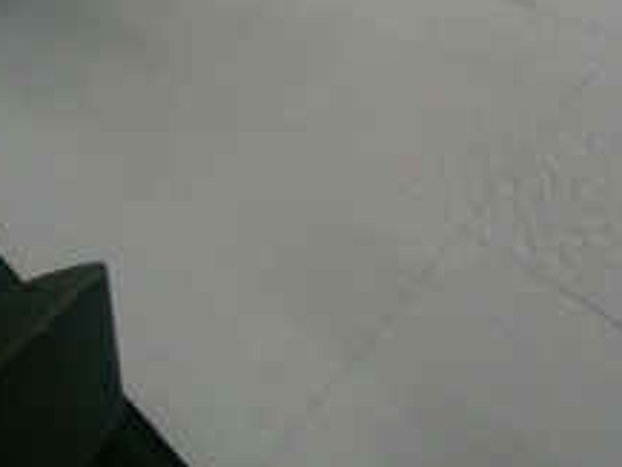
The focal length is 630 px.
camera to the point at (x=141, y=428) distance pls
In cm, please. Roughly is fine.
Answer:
20 cm
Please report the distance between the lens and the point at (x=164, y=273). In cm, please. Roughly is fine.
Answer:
22 cm
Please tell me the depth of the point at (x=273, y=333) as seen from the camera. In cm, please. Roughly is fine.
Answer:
20 cm
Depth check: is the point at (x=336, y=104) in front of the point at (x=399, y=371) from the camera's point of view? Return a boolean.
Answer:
false
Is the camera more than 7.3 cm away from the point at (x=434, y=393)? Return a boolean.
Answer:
true
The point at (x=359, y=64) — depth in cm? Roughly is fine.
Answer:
24 cm
